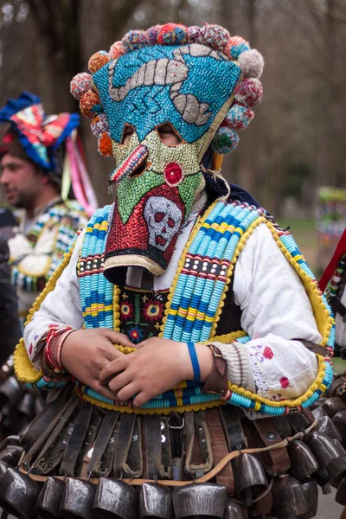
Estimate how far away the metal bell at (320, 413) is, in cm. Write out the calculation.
Opposite edges: (313, 416), (324, 410)
Real size ≈ 4.8 cm
Size in pixels = √((324 − 313)² + (416 − 410)²) = 13 px
Focal length ≈ 640 px
Distance from the camera = focal length × real size ÷ size in pixels = 640 × 4.8 ÷ 13 = 236.3 cm
